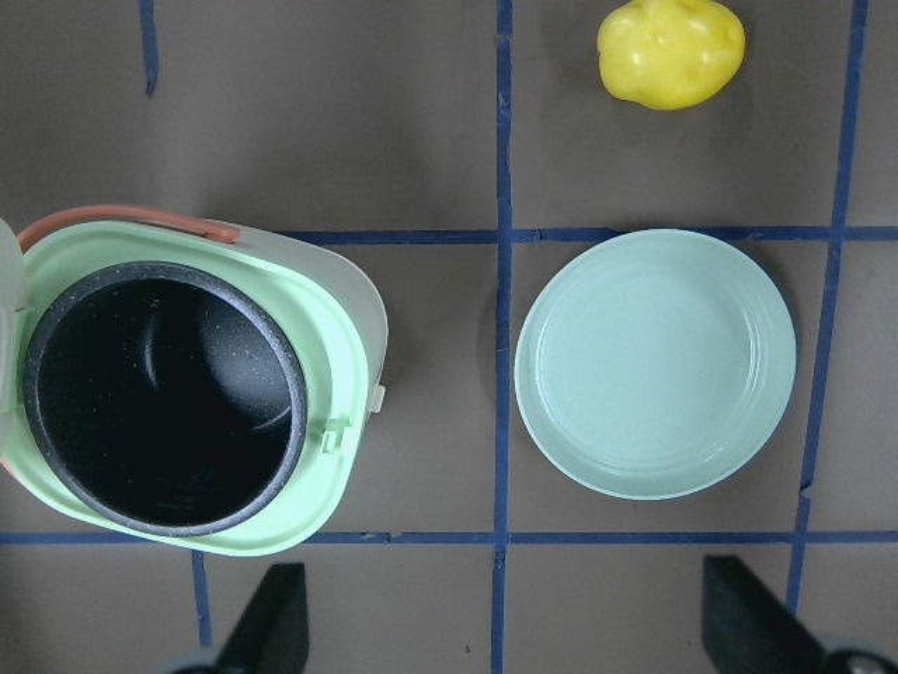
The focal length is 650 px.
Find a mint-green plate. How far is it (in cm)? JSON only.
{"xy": [655, 358], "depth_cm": 48.3}
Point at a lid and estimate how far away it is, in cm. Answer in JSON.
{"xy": [10, 253], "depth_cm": 30.0}
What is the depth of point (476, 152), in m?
0.46
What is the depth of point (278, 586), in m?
0.13
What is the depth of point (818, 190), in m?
0.46
